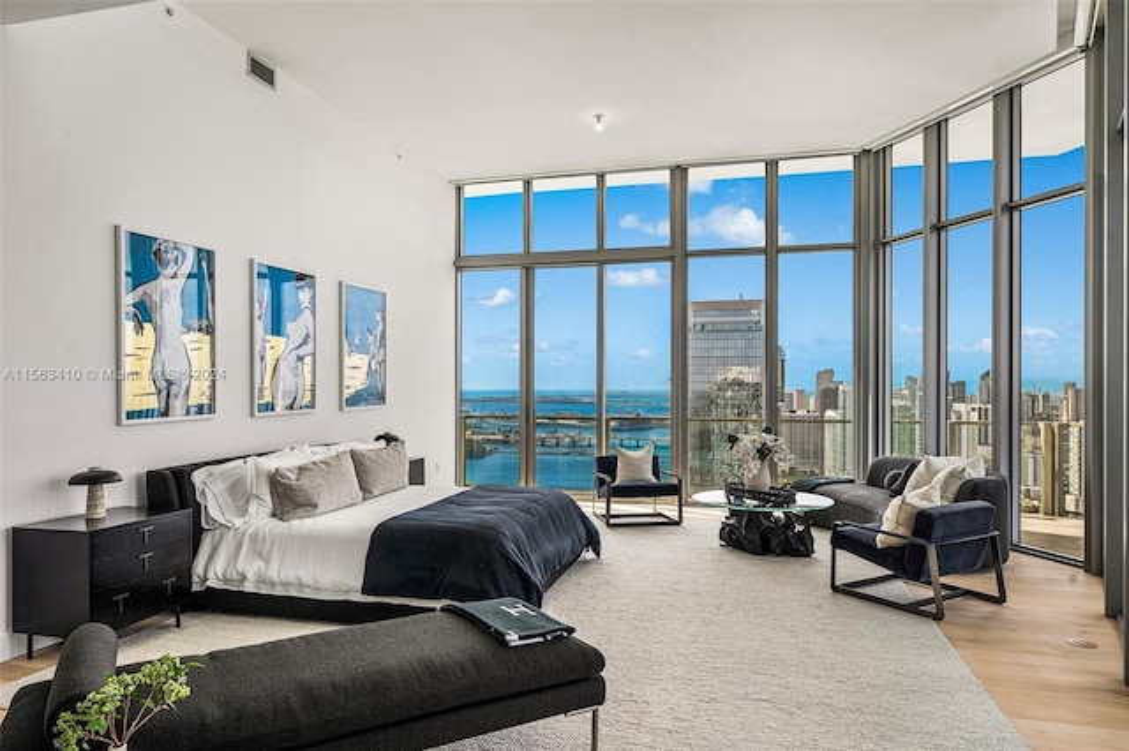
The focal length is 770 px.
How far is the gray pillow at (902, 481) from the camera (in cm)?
602.0
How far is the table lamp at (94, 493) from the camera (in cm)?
379.1
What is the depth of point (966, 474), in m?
4.83
